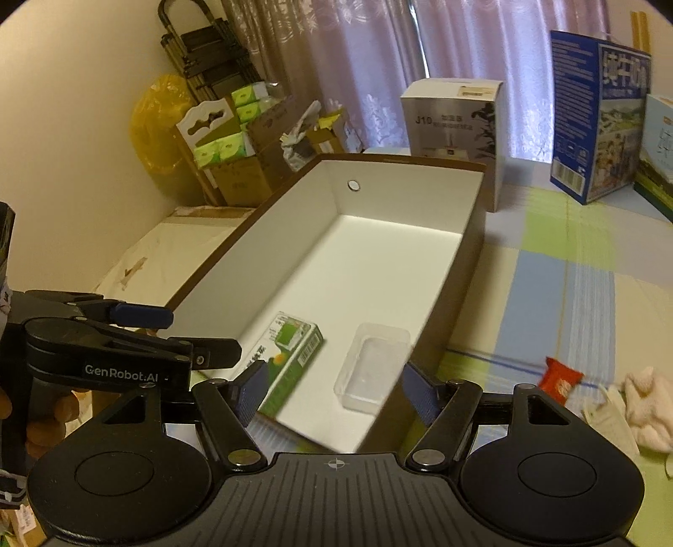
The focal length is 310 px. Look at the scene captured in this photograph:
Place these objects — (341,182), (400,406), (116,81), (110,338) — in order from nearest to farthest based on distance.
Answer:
(110,338) → (400,406) → (341,182) → (116,81)

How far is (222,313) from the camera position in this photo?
345mm

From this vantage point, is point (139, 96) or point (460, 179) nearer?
point (460, 179)

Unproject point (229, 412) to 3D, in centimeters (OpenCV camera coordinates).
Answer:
(-2.8, 3.2, 7.4)

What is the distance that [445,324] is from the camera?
25.6cm

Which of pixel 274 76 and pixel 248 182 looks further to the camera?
pixel 274 76

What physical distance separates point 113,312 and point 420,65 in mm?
1412

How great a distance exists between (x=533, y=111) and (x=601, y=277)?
1122mm

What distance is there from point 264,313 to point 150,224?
1.342 metres

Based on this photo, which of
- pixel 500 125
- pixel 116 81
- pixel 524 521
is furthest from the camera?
pixel 116 81

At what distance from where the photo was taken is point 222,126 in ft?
3.774

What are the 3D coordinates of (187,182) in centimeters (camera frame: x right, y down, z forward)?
(-72.6, -52.4, 135.2)

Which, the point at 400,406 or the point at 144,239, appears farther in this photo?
the point at 144,239

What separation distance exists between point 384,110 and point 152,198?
1.231m

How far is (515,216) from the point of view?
1.308ft

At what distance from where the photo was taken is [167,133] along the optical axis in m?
1.091

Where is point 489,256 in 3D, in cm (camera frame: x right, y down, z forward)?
(19.4, -4.3, 36.4)

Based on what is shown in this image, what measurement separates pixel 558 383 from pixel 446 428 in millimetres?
235

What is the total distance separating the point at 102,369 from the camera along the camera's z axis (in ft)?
0.318

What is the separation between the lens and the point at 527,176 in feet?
1.499

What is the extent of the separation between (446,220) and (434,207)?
0.081 feet

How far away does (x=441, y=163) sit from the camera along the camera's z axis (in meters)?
0.337

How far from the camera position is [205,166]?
40.92 inches
